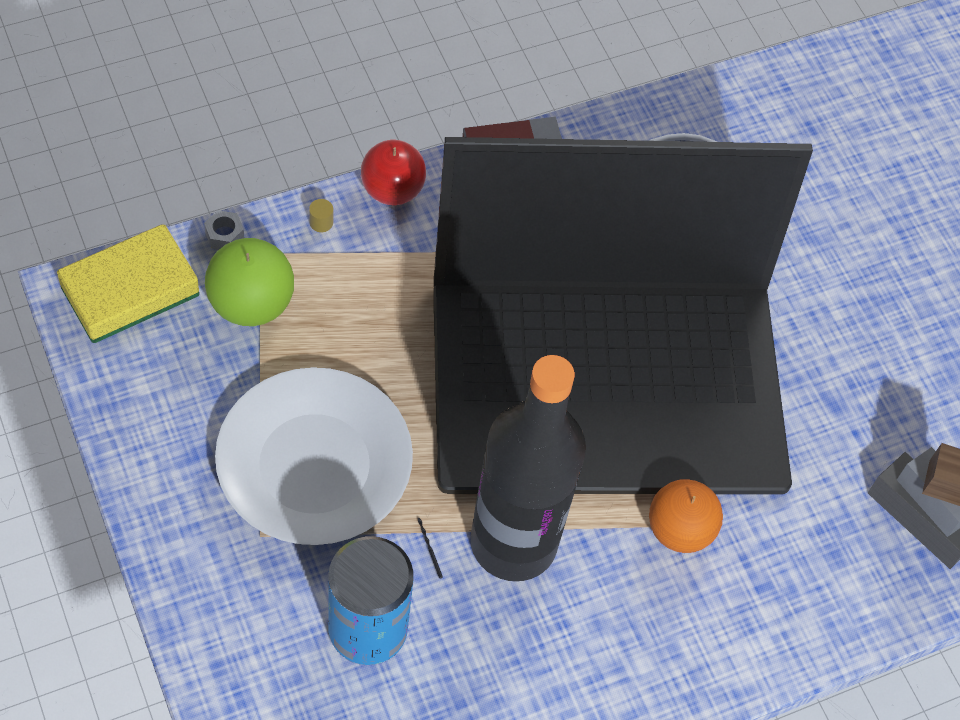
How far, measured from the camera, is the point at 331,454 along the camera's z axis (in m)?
1.533

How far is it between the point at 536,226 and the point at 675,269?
146 mm

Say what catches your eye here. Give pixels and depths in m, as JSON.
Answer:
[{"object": "laptop", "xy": [616, 303], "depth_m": 1.619}, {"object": "sponge", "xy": [128, 283], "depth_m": 1.574}]

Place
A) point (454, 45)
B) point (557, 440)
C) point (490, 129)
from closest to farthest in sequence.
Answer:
point (557, 440) < point (490, 129) < point (454, 45)

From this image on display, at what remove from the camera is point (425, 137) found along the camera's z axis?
2503 mm

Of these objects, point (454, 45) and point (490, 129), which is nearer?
point (490, 129)

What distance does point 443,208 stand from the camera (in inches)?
60.19

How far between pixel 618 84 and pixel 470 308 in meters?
1.055

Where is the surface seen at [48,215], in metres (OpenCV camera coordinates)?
(-0.587, -0.197, 2.392)

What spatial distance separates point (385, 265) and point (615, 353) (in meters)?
0.230

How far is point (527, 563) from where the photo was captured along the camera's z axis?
146.0 cm

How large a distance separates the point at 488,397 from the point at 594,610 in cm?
21.3

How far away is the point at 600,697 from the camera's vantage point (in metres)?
1.452

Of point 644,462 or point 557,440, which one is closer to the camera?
point 557,440

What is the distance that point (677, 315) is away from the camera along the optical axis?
1.618m

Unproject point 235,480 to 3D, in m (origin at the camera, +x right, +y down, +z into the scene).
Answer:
(-0.209, 0.103, 1.501)

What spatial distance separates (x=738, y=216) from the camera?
1.553 m

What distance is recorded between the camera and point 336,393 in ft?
5.090
